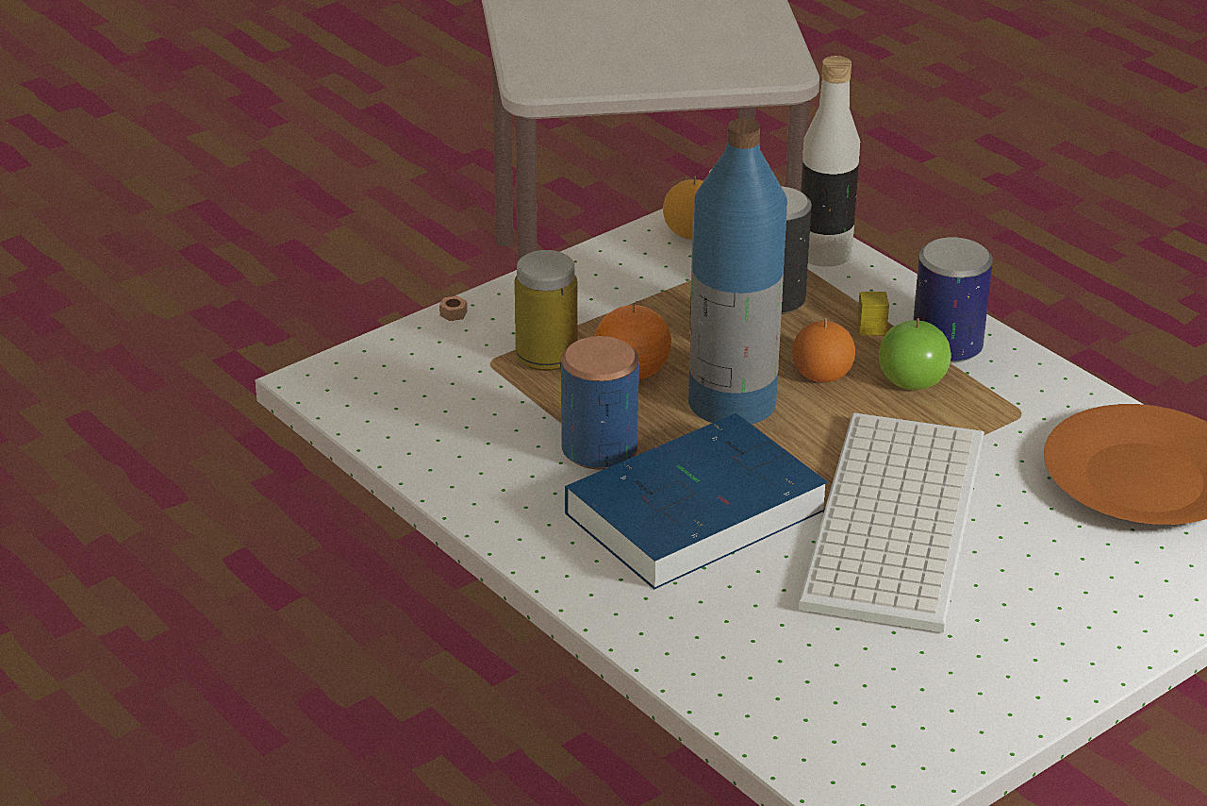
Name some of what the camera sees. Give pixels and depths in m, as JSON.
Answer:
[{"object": "book", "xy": [695, 499], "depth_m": 2.347}, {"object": "can", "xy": [599, 402], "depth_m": 2.392}]

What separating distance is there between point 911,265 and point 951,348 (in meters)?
1.395

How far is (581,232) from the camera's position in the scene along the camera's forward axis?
4.037 m

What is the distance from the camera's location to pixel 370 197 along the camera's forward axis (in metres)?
4.123

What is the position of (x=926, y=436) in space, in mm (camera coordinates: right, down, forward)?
(313, 32, 2460)

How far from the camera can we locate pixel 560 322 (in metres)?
2.544

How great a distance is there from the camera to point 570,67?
3.508 m

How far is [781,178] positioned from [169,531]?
4.253 ft

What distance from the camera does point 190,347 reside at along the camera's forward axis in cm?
375.8

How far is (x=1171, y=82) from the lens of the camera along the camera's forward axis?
4471 mm

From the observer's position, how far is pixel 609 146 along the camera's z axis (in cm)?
426.8

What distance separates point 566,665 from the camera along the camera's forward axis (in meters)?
3.173

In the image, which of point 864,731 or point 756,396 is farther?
point 756,396

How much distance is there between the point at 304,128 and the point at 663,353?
1.910 m

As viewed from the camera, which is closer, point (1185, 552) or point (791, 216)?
point (1185, 552)

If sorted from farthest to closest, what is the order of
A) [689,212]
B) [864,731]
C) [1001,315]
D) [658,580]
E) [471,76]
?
[471,76] > [1001,315] > [689,212] > [658,580] > [864,731]

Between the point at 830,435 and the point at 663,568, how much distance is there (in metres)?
0.289

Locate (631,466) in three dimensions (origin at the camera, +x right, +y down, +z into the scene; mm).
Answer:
(26, 60, 2389)
